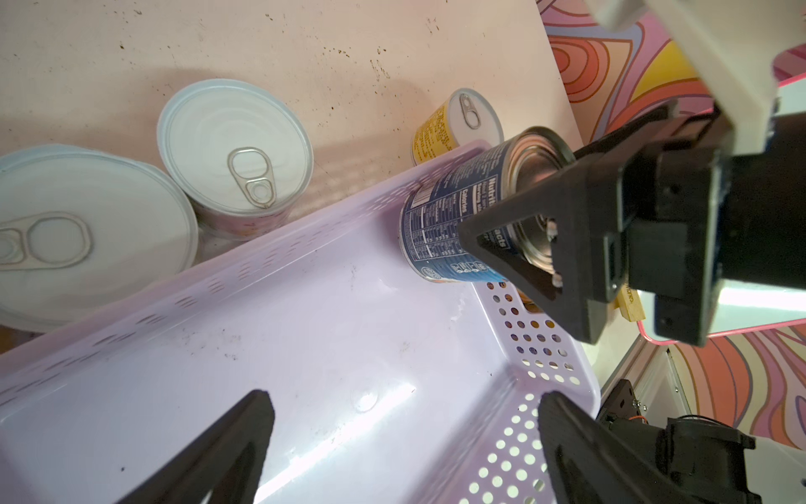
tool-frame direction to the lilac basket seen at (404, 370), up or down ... down
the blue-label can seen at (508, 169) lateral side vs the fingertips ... right
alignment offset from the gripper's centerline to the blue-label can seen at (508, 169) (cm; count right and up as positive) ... [5.6, 5.5]
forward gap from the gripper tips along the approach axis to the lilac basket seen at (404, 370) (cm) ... 11.5
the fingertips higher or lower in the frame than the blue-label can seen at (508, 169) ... lower
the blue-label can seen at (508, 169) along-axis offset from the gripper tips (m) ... 0.092
